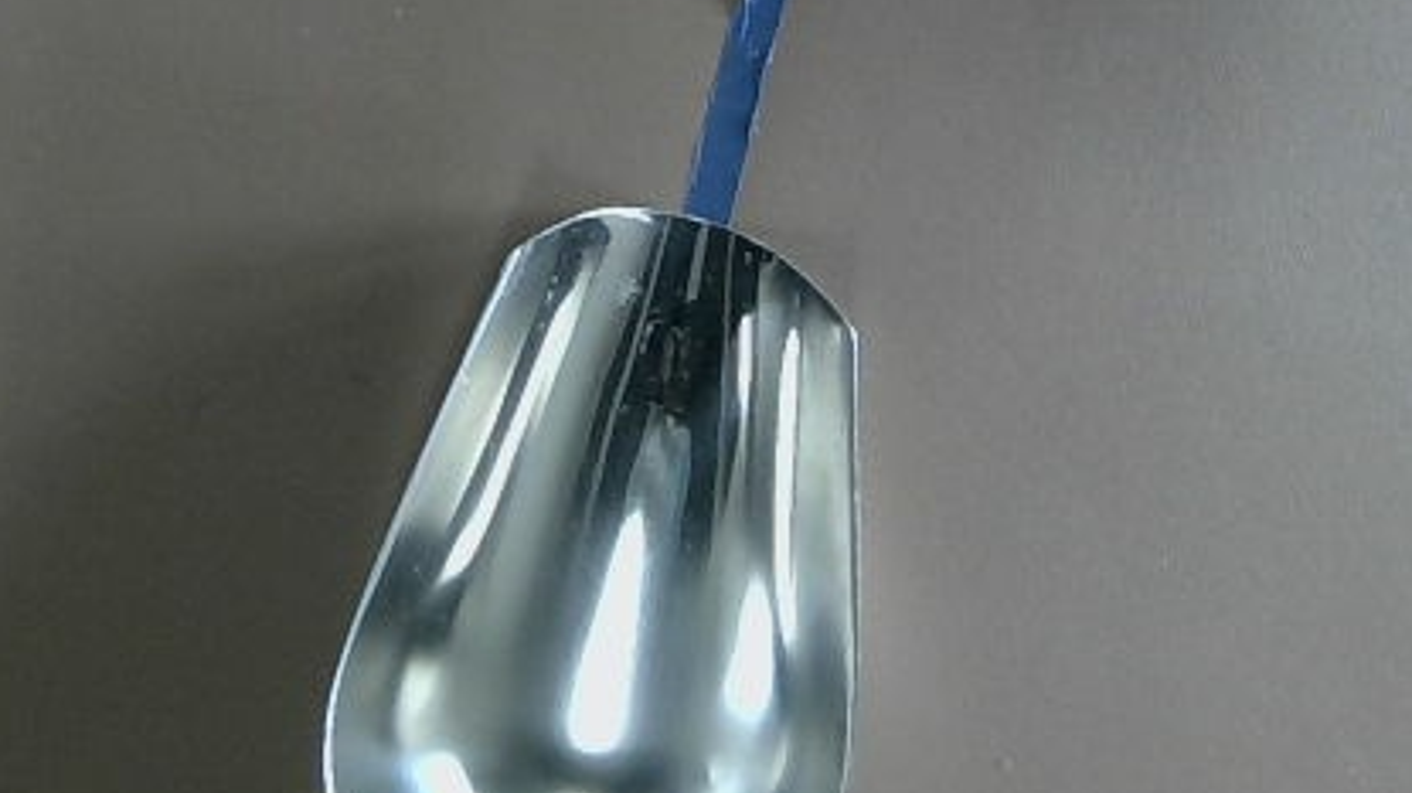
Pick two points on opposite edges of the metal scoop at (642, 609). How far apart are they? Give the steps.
Actual size ≈ 9.7 cm
Edge pixels: (362, 609), (852, 609)
Apparent size = 852 − 362 = 490 px
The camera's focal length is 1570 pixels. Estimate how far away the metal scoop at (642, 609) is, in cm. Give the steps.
Distance from the camera = focal length × actual size / apparent size = 1570 × 9.7 / 490 = 31.1 cm
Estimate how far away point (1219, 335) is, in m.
0.330
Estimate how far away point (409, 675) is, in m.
0.304
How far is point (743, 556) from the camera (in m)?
0.310
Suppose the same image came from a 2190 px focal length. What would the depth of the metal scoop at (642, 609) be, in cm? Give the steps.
Distance from the camera = focal length × actual size / apparent size = 2190 × 9.7 / 490 = 43.4 cm
